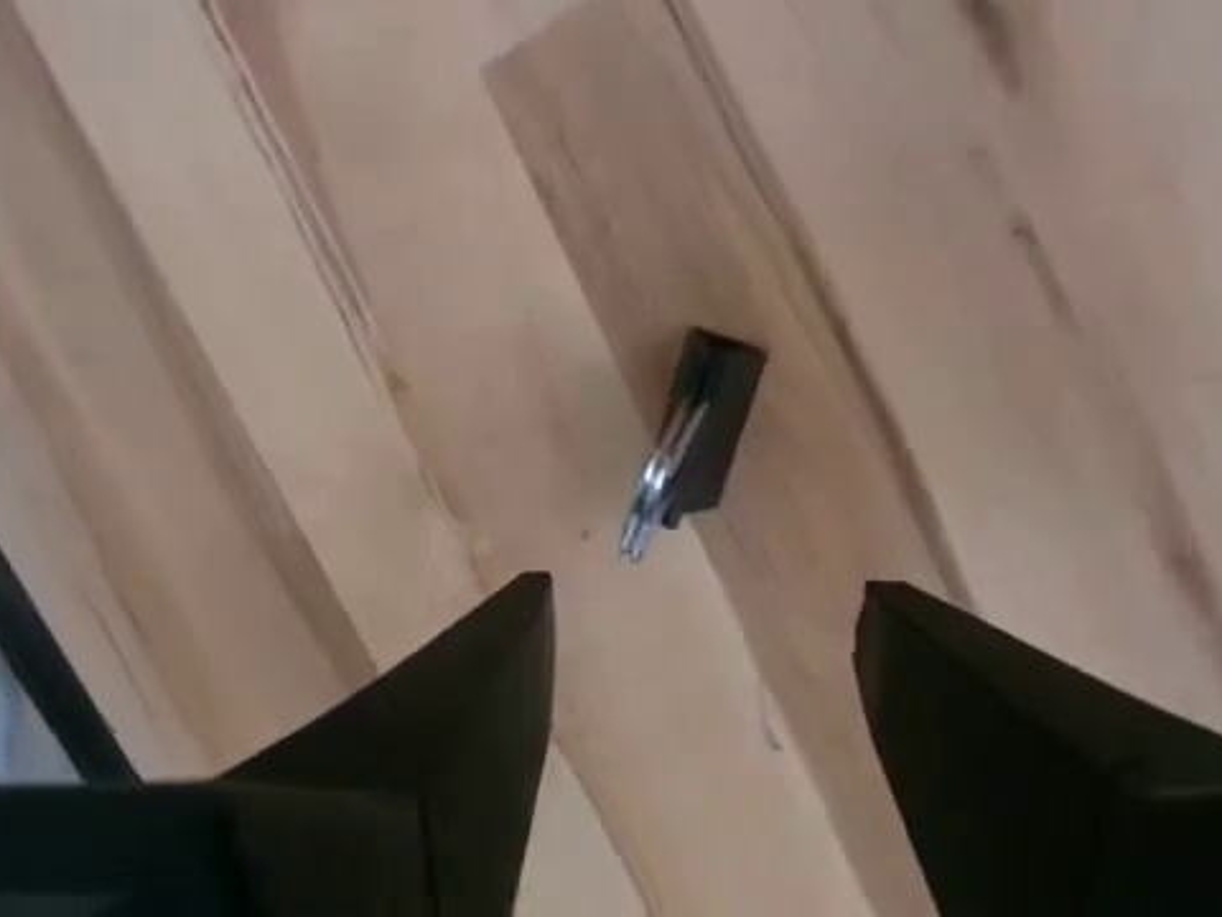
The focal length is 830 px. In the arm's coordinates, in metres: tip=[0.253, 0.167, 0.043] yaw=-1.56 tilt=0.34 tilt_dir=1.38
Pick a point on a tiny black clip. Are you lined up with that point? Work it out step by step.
Tiny black clip: at (698, 421)
Spot straight below the gripper: (783, 488)
Error right in the picture ≈ -0.015 m
Error up in the picture ≈ 0.013 m
Picture right, in the arm's axes = (cos(yaw), sin(yaw)) = (cos(-1.56), sin(-1.56)) = (0.011, -1.000)
Picture up, in the arm's axes = (-sin(yaw), cos(yaw)) = (1.000, 0.011)
Move = error right × picture right + error up × picture up = -0.015 × (0.011, -1.000) + 0.013 × (1.000, 0.011) = (0.013, 0.015) m
Goal = tip + move = (0.253, 0.167) + (0.013, 0.015) = (0.266, 0.182) m
Distance to move = √(0.013² + 0.015²) = 0.01985 m
Lined up (within 0.02 m)? 0.01985 < 0.02, so yes
